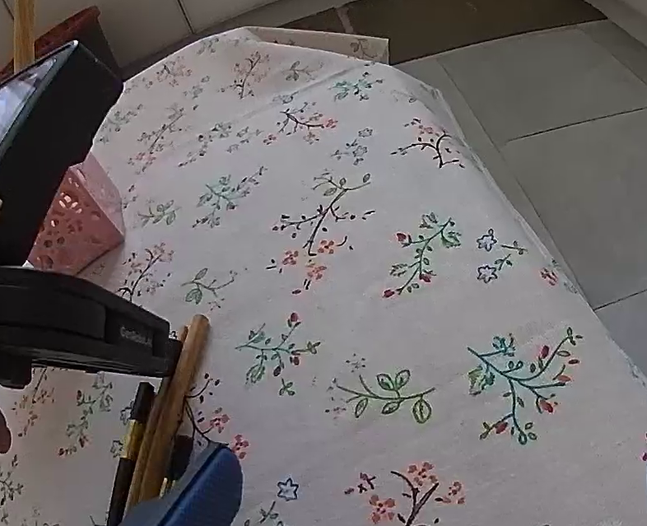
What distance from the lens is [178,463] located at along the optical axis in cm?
21.2

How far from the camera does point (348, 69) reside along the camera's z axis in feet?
1.272

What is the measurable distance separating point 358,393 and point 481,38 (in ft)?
2.859

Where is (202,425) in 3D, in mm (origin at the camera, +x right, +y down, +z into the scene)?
(-59, 73, 224)

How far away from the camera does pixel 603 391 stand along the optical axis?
0.548 ft

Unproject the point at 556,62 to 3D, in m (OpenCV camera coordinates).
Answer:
(0.380, -0.358, 0.763)

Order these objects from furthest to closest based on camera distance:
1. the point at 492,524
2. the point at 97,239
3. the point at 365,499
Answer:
the point at 97,239, the point at 365,499, the point at 492,524

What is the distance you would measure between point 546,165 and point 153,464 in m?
0.588

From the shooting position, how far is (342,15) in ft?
3.691

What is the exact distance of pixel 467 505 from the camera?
0.162 metres

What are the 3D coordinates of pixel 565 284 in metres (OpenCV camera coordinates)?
(0.108, 0.009, 0.209)

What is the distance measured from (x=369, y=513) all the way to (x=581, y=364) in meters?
0.101

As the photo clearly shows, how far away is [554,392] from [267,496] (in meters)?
0.123

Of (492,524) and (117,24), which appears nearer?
(492,524)

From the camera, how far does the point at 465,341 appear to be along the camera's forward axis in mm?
204

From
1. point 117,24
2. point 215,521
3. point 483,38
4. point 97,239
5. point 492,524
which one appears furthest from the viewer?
point 117,24

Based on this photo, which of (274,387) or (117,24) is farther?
(117,24)

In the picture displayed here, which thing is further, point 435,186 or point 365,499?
point 435,186

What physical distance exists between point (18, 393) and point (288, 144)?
0.818ft

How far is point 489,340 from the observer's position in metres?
0.200

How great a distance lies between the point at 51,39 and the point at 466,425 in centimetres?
123.7

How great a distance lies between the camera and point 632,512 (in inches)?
5.35

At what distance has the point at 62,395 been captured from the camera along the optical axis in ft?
0.888
